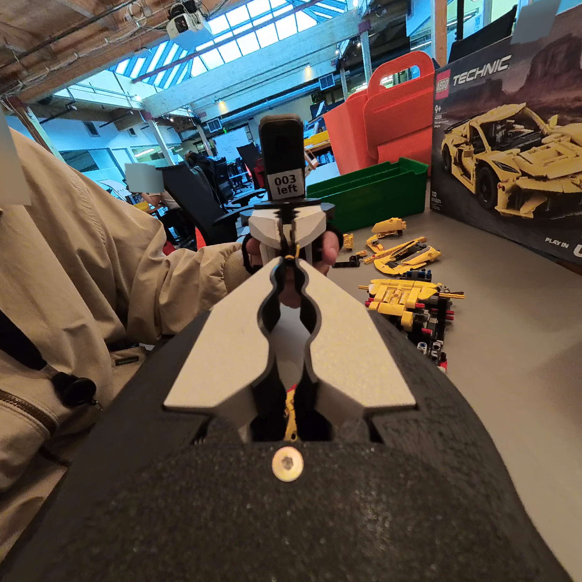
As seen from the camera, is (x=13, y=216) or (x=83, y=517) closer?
(x=83, y=517)

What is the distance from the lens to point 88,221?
1.145ft

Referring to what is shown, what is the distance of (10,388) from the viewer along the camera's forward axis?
0.260m

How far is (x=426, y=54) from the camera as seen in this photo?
64.0 cm

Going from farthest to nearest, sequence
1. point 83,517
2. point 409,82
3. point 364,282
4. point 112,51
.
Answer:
1. point 112,51
2. point 409,82
3. point 364,282
4. point 83,517

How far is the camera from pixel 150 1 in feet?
12.107

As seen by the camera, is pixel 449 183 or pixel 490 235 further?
pixel 449 183

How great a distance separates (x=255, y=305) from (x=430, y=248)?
40.8 centimetres

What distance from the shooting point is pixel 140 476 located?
0.159 ft

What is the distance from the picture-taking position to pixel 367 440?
5.8 cm

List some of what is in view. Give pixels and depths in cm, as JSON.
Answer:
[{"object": "set box", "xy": [514, 155], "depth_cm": 35.4}, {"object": "yellow sub-assembly", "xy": [406, 300], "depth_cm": 25.8}, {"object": "green bin", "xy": [366, 194], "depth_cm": 57.9}, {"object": "orange tote", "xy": [383, 125], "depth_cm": 68.8}]

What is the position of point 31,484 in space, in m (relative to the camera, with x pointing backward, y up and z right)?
(-0.283, -0.210, -0.282)

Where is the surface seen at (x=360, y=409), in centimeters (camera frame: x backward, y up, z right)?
(-6.4, -2.9, 1.7)

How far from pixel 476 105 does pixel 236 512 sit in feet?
1.864

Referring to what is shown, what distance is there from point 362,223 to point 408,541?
2.101ft

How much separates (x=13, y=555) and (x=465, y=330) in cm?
46.2

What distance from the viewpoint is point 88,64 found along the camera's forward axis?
13.441ft

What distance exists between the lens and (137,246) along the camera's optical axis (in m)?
0.409
